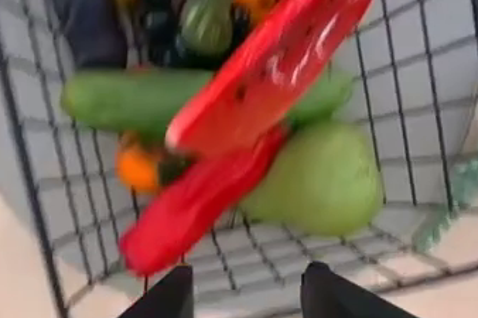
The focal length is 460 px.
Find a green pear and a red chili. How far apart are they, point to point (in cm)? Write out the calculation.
Green pear: at (313, 175), depth ≈ 26.4 cm
Red chili: at (200, 198), depth ≈ 27.6 cm
Offset across the image ≈ 6.6 cm
Depth offset = 27.6 - 26.4 = 1.2 cm
Distance = √(offset across the image² + depth offset²) = √(6.6² + 1.2²) = 6.7 cm
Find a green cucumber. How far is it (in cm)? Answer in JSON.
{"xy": [159, 99], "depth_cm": 25.5}
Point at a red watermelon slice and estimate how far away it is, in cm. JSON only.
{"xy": [277, 48], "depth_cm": 20.7}
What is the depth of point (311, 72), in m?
0.22
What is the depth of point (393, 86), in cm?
33.9
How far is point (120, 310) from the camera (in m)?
0.08
